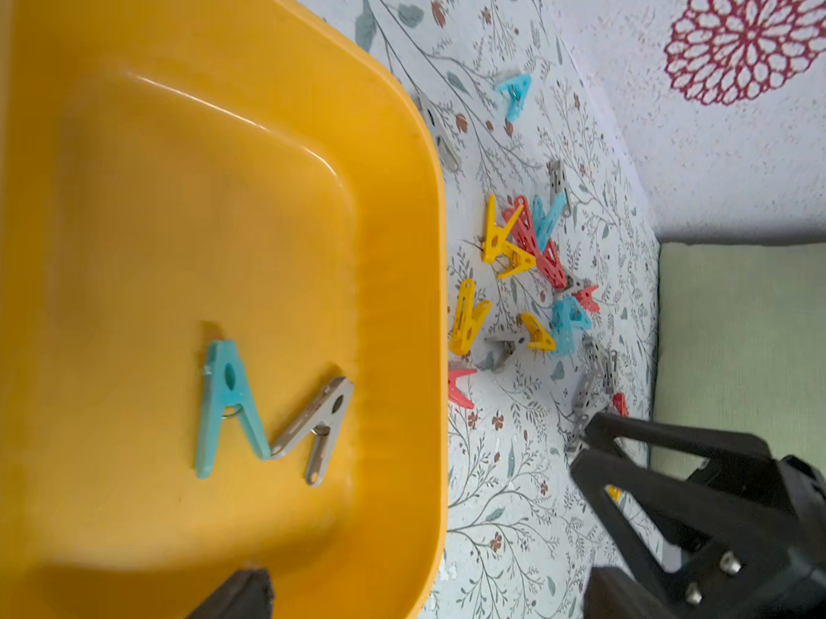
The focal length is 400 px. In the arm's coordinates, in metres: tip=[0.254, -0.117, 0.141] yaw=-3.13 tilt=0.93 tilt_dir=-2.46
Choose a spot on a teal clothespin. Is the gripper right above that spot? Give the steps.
Teal clothespin: at (226, 384)
Going straight down, the gripper lands at: (227, 489)
Error right in the image ~ -0.002 m
Error up in the image ~ 0.045 m
Image right, in the arm's axes = (cos(yaw), sin(yaw)) = (cos(-3.13), sin(-3.13)) = (-1.000, -0.012)
Image up, in the arm's axes = (-sin(yaw), cos(yaw)) = (0.012, -1.000)
Move = error right * image right + error up * image up = -0.002 * (-1.000, -0.012) + 0.045 * (0.012, -1.000) = (0.003, -0.045) m
New position = tip + move = (0.254, -0.117) + (0.003, -0.045) = (0.257, -0.162) m
Length of the move = sqrt(0.003**2 + (-0.045)**2) = 0.045 m
Lined up (within 0.02 m)? 0.045 >= 0.02, so no
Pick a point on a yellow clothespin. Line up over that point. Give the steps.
Yellow clothespin: at (468, 313)
Going straight down, the gripper lands at: (227, 489)
Error right in the image ~ 0.173 m
Error up in the image ~ 0.096 m
Image right, in the arm's axes = (cos(yaw), sin(yaw)) = (cos(-3.13), sin(-3.13)) = (-1.000, -0.012)
Image up, in the arm's axes = (-sin(yaw), cos(yaw)) = (0.012, -1.000)
Move = error right * image right + error up * image up = 0.173 * (-1.000, -0.012) + 0.096 * (0.012, -1.000) = (-0.172, -0.098) m
New position = tip + move = (0.254, -0.117) + (-0.172, -0.098) = (0.082, -0.215) m
Length of the move = sqrt((-0.172)**2 + (-0.098)**2) = 0.198 m
Lined up to begin with (within 0.02 m)? 0.198 >= 0.02, so no
